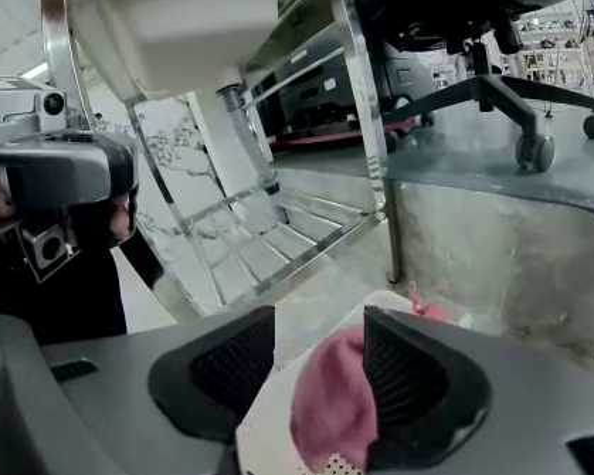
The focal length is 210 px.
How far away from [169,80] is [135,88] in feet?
1.151

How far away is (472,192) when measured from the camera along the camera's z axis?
0.260 metres

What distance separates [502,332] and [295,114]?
3.376ft

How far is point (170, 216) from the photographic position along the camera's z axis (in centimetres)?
99.4

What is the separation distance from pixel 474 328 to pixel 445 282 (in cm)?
11.7

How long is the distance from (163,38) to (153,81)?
0.412ft

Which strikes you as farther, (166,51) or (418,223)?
(418,223)

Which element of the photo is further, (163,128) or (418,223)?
(163,128)

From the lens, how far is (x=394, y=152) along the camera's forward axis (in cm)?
48.3

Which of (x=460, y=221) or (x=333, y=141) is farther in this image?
(x=333, y=141)

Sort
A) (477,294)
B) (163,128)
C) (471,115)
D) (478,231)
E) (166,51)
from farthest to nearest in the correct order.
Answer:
(163,128) → (471,115) → (477,294) → (478,231) → (166,51)

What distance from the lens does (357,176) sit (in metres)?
0.465

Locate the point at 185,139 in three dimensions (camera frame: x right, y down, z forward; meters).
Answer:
(-0.559, -0.461, 0.933)

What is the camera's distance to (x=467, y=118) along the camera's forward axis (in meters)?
0.588

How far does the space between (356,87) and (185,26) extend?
0.285m

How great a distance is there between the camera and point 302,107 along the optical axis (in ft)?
2.643

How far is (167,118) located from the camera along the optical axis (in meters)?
0.861

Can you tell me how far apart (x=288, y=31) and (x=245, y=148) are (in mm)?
312

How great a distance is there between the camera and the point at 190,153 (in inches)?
38.08

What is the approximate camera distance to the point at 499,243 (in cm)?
25.9

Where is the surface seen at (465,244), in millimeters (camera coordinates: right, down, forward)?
(296, 21, 317)

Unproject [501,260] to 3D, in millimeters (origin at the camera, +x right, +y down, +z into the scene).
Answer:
(334, 49, 270)

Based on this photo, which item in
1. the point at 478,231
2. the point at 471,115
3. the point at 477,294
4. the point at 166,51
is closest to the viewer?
the point at 166,51
